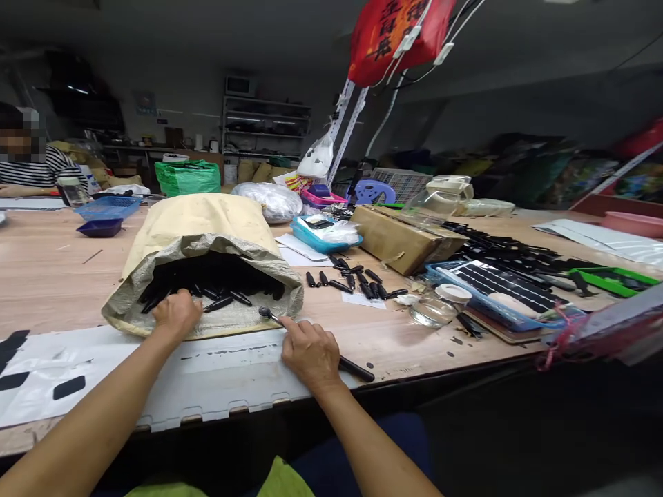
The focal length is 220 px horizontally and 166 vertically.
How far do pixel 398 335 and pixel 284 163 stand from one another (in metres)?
3.826

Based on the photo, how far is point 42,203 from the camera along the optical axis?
0.631 meters

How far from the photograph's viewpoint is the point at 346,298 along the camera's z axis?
0.634m

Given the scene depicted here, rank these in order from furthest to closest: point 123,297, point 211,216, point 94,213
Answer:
point 94,213 → point 211,216 → point 123,297

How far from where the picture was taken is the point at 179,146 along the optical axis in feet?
11.270

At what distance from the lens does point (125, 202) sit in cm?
78.3

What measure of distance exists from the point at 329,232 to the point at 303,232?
9.4cm

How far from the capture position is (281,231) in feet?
3.102

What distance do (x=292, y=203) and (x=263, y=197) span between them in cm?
14.5

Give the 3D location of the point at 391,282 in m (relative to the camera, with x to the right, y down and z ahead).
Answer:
(0.163, 0.136, 0.758)

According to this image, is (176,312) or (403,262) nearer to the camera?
(176,312)

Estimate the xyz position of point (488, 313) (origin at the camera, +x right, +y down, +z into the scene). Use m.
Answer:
(0.357, 0.212, 0.705)

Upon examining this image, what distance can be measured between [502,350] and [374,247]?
1.495 ft

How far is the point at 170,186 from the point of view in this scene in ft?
3.315

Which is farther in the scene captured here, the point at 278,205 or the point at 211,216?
the point at 278,205

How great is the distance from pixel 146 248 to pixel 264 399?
1.436ft

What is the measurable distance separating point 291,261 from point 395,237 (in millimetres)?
355

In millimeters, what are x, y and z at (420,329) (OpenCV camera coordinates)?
(186, 248, 602)

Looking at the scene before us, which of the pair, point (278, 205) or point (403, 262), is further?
point (278, 205)

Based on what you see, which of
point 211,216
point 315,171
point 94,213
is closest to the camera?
point 211,216

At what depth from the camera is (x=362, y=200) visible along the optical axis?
196.6 cm

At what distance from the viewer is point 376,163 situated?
483.8cm

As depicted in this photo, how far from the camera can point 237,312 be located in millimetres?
451
